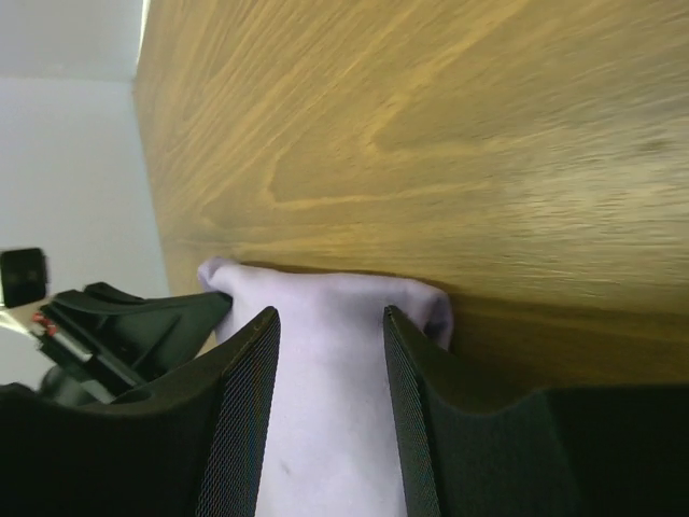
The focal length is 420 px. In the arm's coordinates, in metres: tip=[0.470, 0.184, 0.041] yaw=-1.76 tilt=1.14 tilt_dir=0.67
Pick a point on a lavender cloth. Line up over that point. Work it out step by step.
Lavender cloth: pixel (331, 462)
Going straight down, the gripper lands at: (377, 306)
Error right in the picture ≈ -0.020 m
Error up in the picture ≈ -0.077 m
Picture right, in the arm's axes = (cos(yaw), sin(yaw)) = (cos(-1.76), sin(-1.76)) = (-0.188, -0.982)
Picture up, in the arm's axes = (-sin(yaw), cos(yaw)) = (0.982, -0.188)
Move = error right × picture right + error up × picture up = -0.020 × (-0.188, -0.982) + (-0.077) × (0.982, -0.188) = (-0.072, 0.034) m
Target = tip + move = (0.470, 0.184) + (-0.072, 0.034) = (0.398, 0.218) m
Length of the move = √((-0.072)² + 0.034²) = 0.080 m
Lined up already (within 0.02 m)? 0.080 ≥ 0.02, so no
